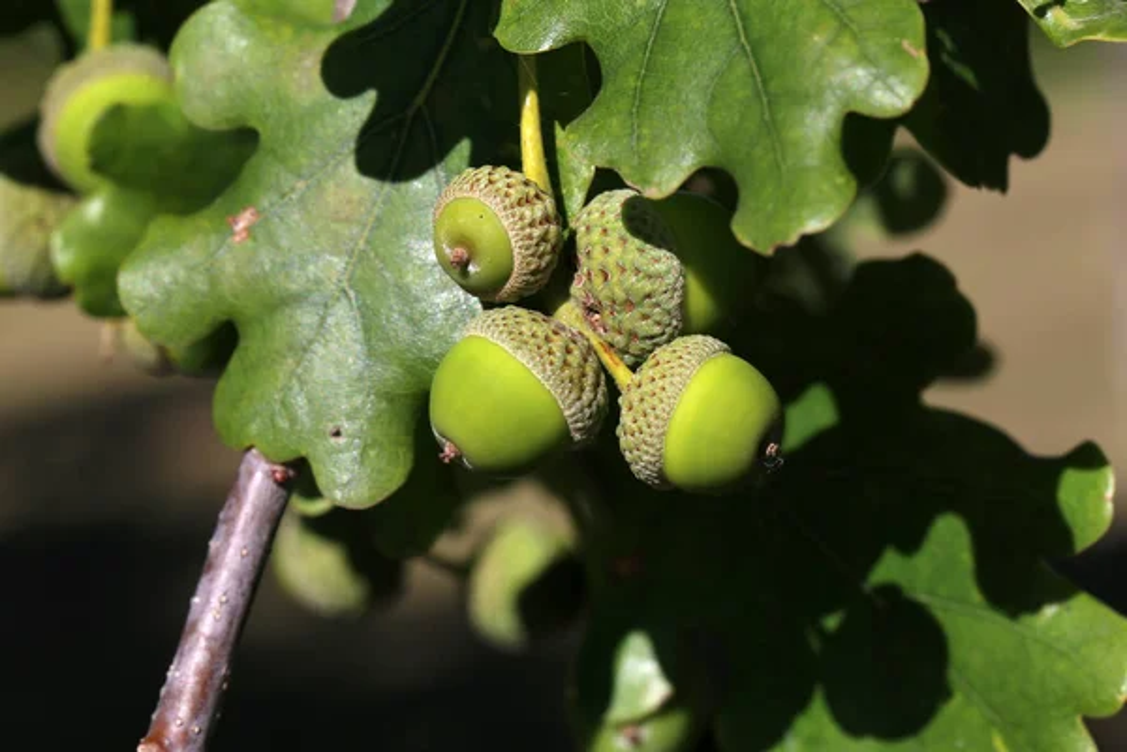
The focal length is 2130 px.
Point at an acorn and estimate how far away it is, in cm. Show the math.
Pixel: (515, 391)
Edge pixels: (434, 431), (594, 354)
Apparent span = √((594 − 434)² + (431 − 354)²) = 178 px
Real span ≈ 2.1 cm
Depth = focal length × real span ÷ apparent span = 2130 × 2.1 ÷ 178 = 25.1 cm
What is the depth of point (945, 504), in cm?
31.0
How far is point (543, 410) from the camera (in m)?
0.248
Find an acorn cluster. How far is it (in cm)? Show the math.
Pixel: (600, 322)
Edge pixels: (434, 243), (776, 435)
Apparent span = √((776 − 434)² + (435 − 243)²) = 392 px
Real span ≈ 4.6 cm
Depth = focal length × real span ÷ apparent span = 2130 × 4.6 ÷ 392 = 25.0 cm
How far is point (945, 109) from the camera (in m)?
0.279
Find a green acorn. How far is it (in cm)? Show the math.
Pixel: (628, 275)
Edge pixels: (611, 190), (645, 358)
Apparent span = √((645 − 611)² + (358 − 190)²) = 171 px
Real span ≈ 2.0 cm
Depth = focal length × real span ÷ apparent span = 2130 × 2.0 ÷ 171 = 24.9 cm
